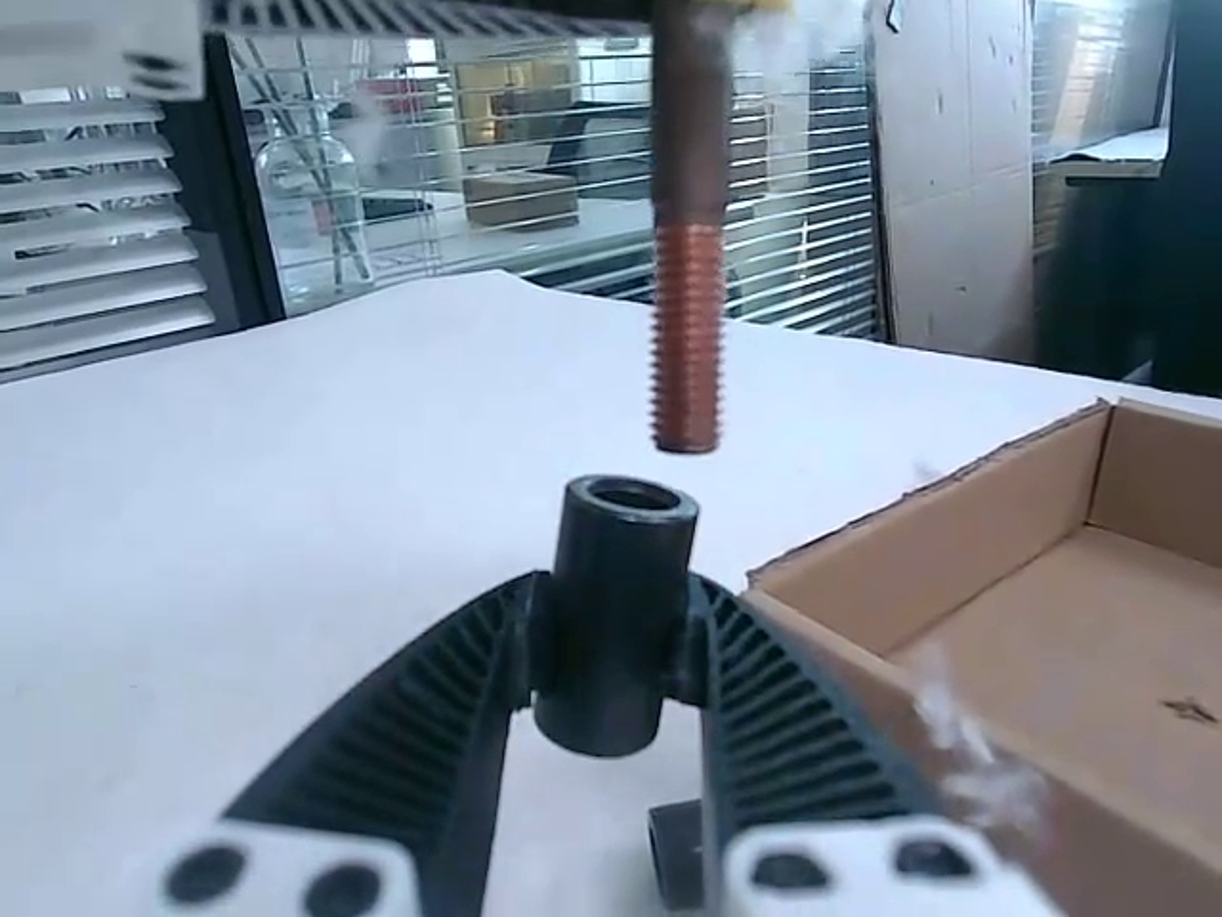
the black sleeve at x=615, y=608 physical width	2 centimeters
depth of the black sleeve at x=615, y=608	11 centimeters
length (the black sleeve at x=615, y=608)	4 centimeters
